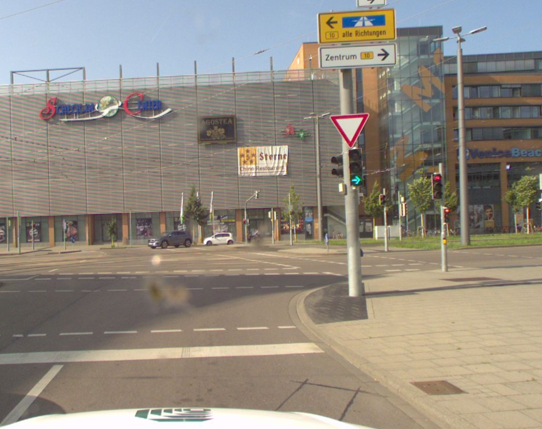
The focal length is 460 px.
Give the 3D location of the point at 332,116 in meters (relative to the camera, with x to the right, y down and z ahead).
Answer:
(1.22, -2.12, 10.88)

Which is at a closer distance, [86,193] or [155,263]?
[155,263]

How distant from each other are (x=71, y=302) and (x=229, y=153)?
5688cm

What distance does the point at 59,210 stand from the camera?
200 feet

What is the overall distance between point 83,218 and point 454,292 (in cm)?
5987

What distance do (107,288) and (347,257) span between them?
537 inches

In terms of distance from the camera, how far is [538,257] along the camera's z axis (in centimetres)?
2140

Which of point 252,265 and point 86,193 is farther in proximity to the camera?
point 86,193

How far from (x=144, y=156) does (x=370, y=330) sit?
197 feet

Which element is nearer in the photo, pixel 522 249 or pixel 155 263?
pixel 155 263

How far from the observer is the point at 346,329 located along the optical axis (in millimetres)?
7270

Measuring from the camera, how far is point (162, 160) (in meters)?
63.5

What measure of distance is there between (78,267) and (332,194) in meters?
51.9

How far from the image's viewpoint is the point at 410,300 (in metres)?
9.73

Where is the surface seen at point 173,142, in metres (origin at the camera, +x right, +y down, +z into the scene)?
(-13.93, -9.98, 63.89)

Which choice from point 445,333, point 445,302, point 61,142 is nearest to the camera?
point 445,333

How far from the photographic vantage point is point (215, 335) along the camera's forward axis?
264 inches

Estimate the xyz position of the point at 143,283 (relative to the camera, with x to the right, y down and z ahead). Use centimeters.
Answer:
(-368, 195, 1282)

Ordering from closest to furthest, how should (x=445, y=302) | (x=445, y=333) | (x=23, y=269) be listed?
(x=445, y=333) → (x=445, y=302) → (x=23, y=269)

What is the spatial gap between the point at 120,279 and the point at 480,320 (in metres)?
9.93

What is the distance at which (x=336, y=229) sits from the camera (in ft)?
227

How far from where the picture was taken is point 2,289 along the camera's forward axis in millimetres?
10944

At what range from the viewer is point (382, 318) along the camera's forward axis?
26.1 feet
